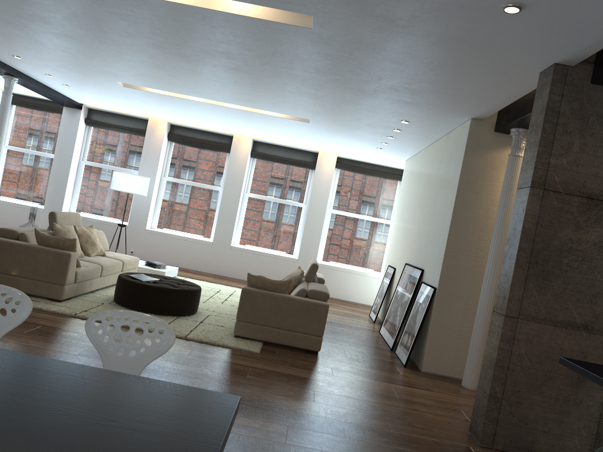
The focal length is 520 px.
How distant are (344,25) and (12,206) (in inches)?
381

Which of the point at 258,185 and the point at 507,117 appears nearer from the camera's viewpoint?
the point at 507,117

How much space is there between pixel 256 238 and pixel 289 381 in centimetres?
685

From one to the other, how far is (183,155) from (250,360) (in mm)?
7265

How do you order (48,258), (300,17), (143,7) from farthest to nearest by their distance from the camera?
(48,258)
(143,7)
(300,17)

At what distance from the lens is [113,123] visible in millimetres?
11368

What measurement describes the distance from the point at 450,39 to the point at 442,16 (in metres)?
0.39

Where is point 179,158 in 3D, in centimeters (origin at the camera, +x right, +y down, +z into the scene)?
(-268, -149, 1146)

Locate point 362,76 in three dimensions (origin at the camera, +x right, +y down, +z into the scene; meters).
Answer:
(0.62, -1.51, 5.27)

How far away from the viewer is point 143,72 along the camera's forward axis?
700 centimetres

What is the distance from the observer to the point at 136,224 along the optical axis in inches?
437

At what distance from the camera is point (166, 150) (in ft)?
37.5

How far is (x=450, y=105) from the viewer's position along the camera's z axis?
5703mm

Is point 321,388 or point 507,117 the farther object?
point 507,117

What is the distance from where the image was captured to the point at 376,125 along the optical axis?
291 inches

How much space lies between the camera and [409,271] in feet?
24.9

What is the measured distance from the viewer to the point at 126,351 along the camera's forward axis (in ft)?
8.04

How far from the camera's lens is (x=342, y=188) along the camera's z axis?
11420mm

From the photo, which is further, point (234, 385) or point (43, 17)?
point (43, 17)

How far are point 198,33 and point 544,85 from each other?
10.1 ft

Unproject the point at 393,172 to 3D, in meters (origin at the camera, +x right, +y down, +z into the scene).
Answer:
(1.99, -1.16, 11.32)

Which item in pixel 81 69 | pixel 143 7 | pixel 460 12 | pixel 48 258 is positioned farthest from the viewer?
pixel 81 69

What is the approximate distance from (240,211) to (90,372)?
956 cm
